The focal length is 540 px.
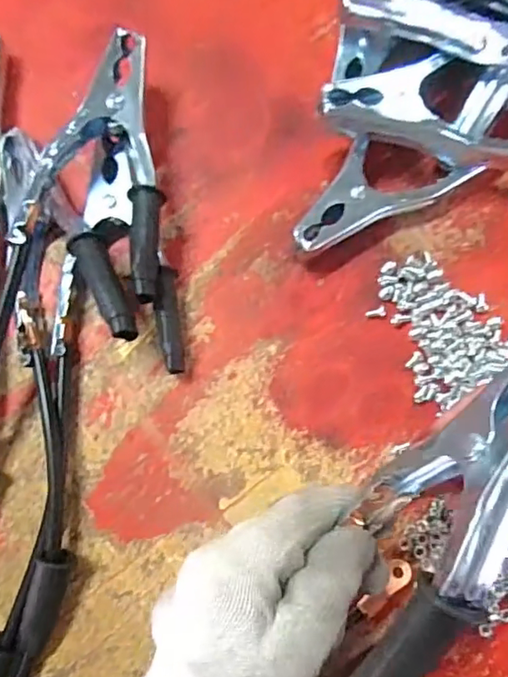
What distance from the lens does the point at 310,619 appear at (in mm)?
199

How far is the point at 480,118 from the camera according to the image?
1.105 feet

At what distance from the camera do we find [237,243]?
1.158 feet

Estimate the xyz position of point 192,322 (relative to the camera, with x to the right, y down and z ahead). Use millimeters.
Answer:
(-39, -8, 342)

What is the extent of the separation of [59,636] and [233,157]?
31.3cm

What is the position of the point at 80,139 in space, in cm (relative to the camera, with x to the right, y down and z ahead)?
(-10.1, -11.2, 33.5)

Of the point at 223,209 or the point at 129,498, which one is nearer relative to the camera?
the point at 129,498

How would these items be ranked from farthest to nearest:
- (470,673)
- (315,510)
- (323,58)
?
(323,58), (470,673), (315,510)

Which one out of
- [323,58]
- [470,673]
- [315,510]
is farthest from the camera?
[323,58]

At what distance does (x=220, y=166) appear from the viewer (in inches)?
14.27

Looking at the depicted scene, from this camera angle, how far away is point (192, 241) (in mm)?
353

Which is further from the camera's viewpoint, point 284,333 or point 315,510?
point 284,333

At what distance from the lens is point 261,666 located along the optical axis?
0.616 ft

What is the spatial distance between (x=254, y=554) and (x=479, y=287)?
234mm

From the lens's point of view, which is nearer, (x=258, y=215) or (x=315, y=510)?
(x=315, y=510)

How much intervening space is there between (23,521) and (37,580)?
41 millimetres

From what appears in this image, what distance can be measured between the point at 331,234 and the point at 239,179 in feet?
0.244

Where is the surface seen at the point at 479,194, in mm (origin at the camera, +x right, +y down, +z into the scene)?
(138, -86, 359)

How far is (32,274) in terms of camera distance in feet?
1.118

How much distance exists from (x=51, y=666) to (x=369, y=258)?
0.318 m

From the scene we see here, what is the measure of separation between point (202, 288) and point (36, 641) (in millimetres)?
233

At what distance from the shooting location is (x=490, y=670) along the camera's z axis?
30.3 cm

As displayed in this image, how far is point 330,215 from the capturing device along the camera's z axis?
33.0 centimetres
